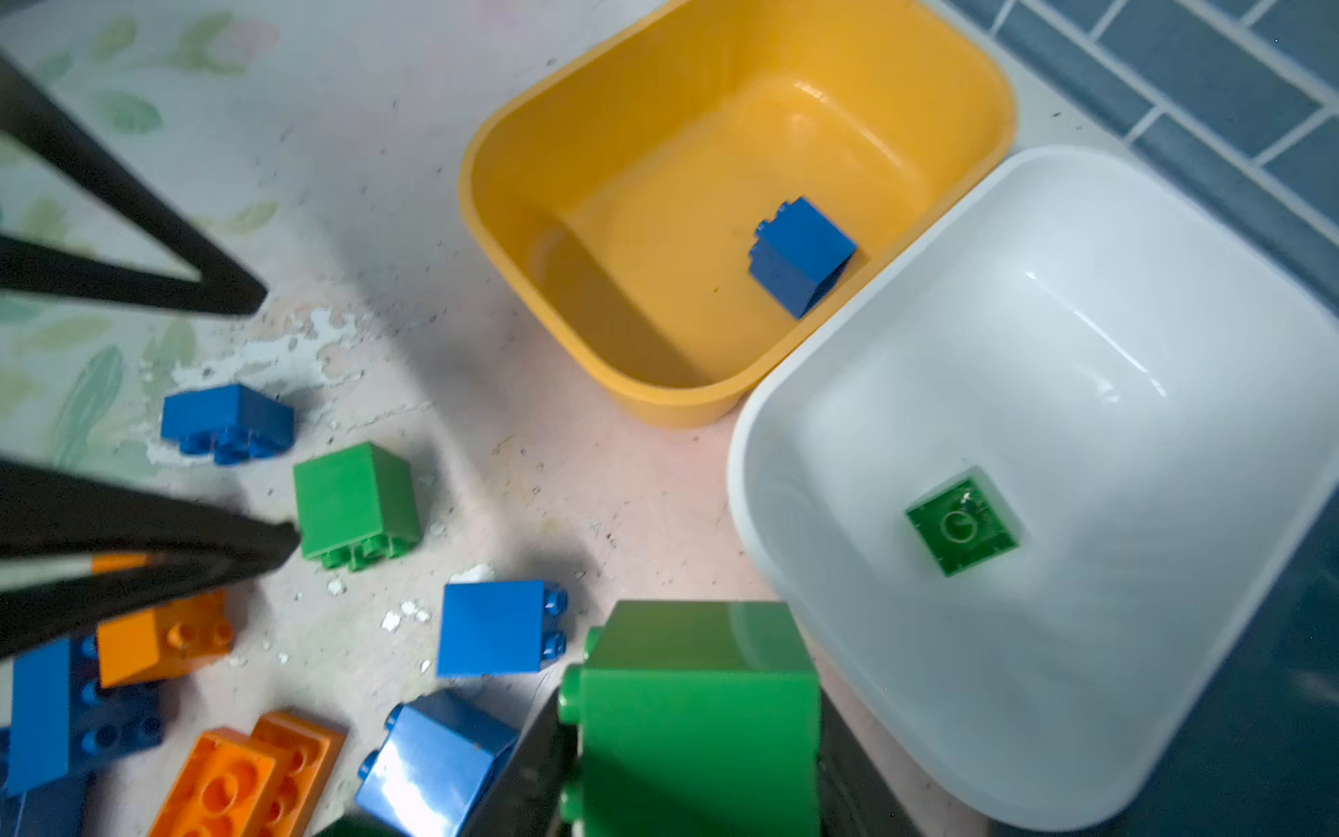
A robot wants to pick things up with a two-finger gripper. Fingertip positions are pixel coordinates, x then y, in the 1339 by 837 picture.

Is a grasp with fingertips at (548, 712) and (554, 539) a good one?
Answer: Yes

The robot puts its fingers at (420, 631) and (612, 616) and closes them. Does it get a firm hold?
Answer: Yes

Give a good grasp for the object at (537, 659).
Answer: [[510, 700], [521, 555]]

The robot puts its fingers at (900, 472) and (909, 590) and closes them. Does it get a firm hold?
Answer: No

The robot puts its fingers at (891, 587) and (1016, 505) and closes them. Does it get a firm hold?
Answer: Yes

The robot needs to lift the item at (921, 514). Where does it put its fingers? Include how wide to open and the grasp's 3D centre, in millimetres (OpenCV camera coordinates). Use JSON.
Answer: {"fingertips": [[941, 475], [955, 592]], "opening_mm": 50, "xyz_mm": [122, 41, 217]}

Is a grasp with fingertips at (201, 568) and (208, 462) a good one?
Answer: No

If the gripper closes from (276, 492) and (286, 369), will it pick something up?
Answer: Yes

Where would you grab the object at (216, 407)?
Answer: [[213, 520], [282, 356]]

